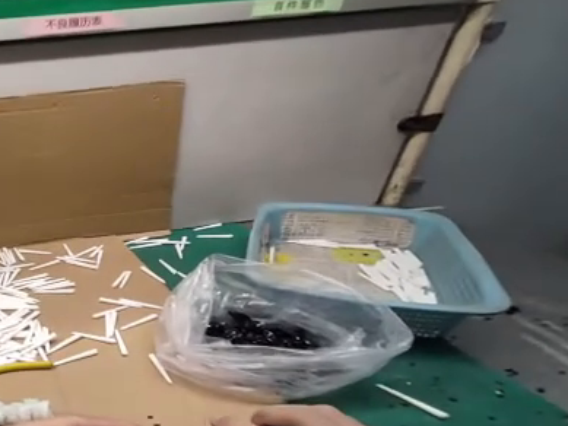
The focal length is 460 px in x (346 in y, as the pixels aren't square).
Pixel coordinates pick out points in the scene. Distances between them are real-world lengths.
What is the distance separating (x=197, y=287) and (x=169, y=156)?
307mm

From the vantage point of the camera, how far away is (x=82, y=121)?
0.58 metres

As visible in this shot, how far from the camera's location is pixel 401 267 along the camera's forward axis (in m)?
0.72

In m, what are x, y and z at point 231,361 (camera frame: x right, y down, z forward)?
(-0.034, 0.164, 0.406)

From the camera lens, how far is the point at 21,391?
344mm

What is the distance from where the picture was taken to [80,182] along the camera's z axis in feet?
2.04

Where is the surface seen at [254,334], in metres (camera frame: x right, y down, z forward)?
(-0.021, 0.157, 0.487)

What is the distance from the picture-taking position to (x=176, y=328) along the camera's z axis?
0.42m

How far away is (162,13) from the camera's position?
0.56 meters

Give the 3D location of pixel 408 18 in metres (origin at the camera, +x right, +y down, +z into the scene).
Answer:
(0.128, -0.313, 0.775)

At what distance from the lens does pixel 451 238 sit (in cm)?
70.9

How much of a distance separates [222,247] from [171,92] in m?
0.29

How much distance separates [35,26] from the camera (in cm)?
48.5

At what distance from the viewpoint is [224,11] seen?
0.60 meters
